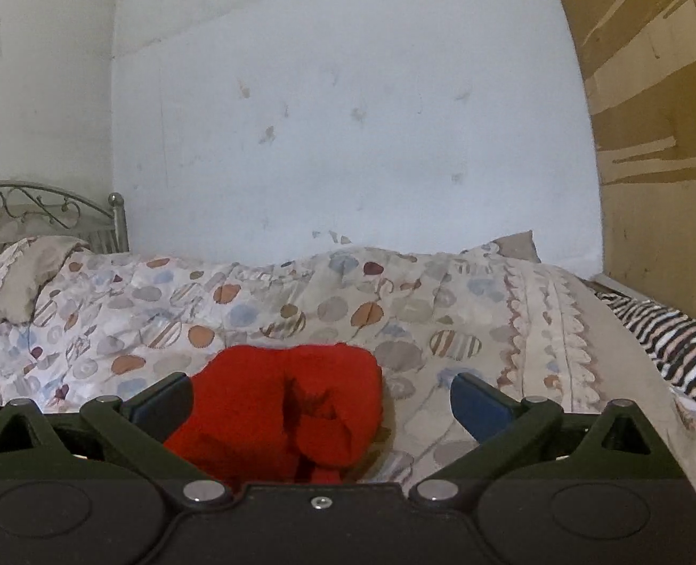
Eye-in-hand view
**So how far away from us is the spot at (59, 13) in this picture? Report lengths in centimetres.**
132.8

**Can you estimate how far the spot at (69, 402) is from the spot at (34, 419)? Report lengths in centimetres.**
59.4

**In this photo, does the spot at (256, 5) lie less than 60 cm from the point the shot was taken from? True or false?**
false

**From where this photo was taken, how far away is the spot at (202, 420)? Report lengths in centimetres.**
27.4

